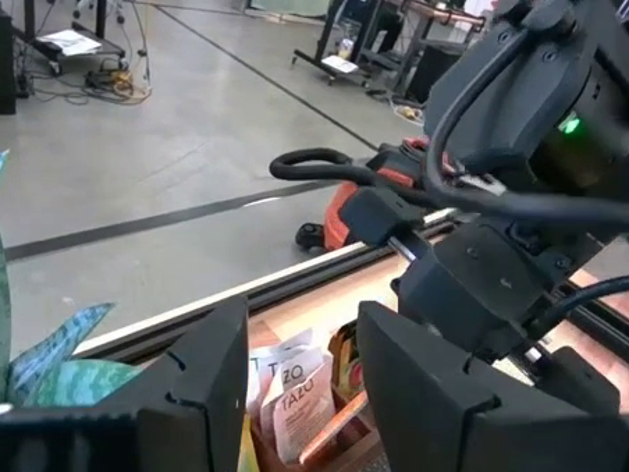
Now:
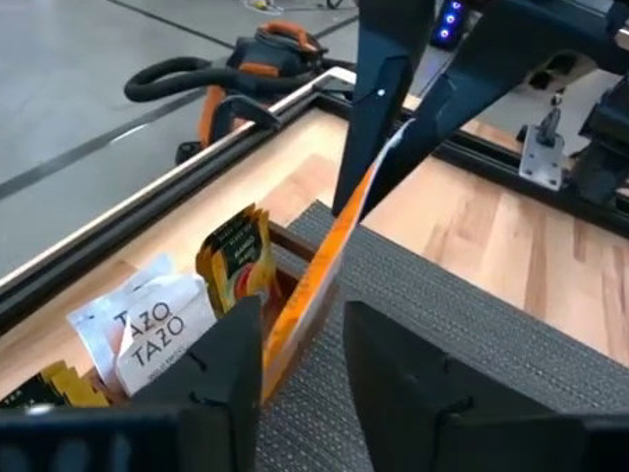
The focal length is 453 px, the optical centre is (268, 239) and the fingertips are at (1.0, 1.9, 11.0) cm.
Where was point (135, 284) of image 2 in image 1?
[287, 345]
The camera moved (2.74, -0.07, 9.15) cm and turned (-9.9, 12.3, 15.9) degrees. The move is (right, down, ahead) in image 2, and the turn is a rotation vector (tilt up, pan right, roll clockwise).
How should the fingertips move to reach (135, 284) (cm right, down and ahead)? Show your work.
In image 1: (287, 345)
Lens distortion: small
With the camera's turn undone = (287, 345) rotated by (9.9, -12.3, -15.9) degrees = (208, 270)
Disparity in x = 208 - 135 = 73 px
Pixels from centre = 208 - 268 = -60 px
Depth = (focal length * move right - pixels from centre * move ahead) / disparity = (453 * 2.74 - (-60) * 9.15) / 73 = (1241.22 - (-549)) / 73 = 1790.22 / 73 = 24.5 cm
Right of the camera = (x - centre x) * depth / focal length = (135 - 268) * 24.5 / 453 = -7.2 cm
Down from the camera = (y - centre y) * depth / focal length = (284 - 239) * 24.5 / 453 = 2.4 cm
From the fingertips = (right, down, depth) - fingertips = (-7.2, 2.4, 24.5) - (1.0, 1.9, 11.0) = (-8.2, 0.5, 13.5) cm
Between the fingers? no
